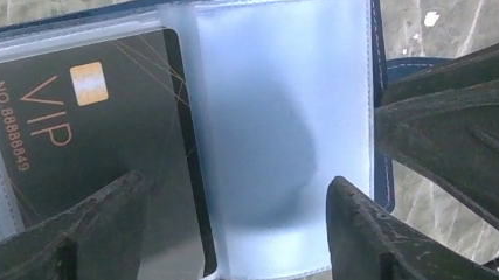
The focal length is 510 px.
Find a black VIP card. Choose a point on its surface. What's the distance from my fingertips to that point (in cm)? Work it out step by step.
Where the fingertips would meet: pixel (234, 182), depth ~ 14.9 cm
Black VIP card: pixel (87, 103), depth ~ 13.7 cm
Ahead = object depth - fingertip depth = 13.7 - 14.9 = -1.2 cm
Right of the fingertips ~ -4.0 cm
Down from the fingertips ~ -2.3 cm
Straight-line distance = sqrt(ahead**2 + right**2 + down**2) = sqrt((-1.2)**2 + (-4.0)**2 + (-2.3)**2) = 4.8 cm
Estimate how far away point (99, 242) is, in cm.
10.3
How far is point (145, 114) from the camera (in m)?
0.15
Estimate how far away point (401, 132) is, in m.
0.16
